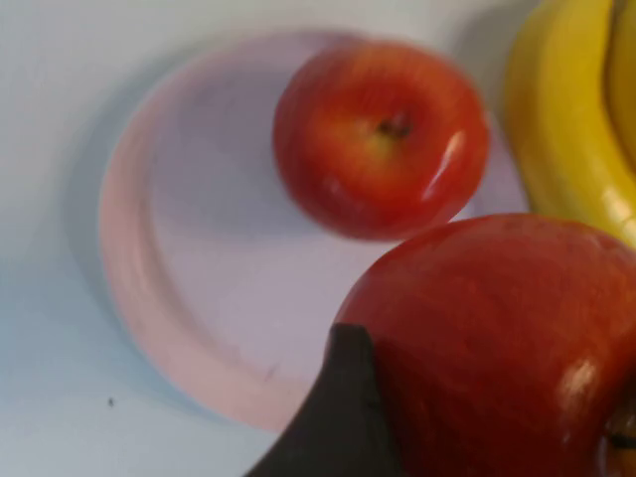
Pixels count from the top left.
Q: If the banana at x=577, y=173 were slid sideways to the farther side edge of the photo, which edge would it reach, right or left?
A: left
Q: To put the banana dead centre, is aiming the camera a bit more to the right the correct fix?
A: yes
